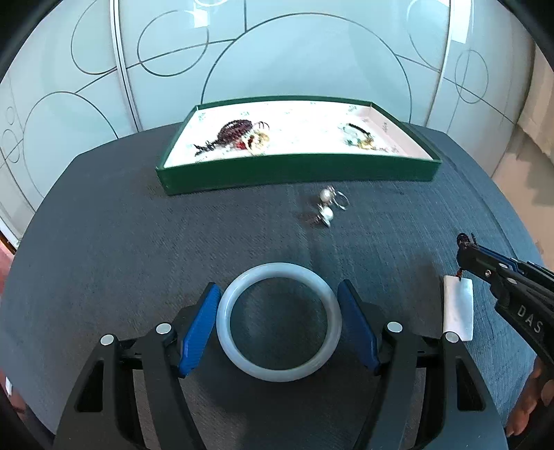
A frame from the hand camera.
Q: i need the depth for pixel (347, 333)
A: roughly 12.1 centimetres
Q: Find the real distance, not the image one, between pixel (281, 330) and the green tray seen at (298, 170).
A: roughly 14.4 centimetres
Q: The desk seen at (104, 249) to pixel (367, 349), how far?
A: roughly 23.0 centimetres
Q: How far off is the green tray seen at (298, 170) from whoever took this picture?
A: roughly 20.0 centimetres
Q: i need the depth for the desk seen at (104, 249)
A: roughly 15.9 centimetres
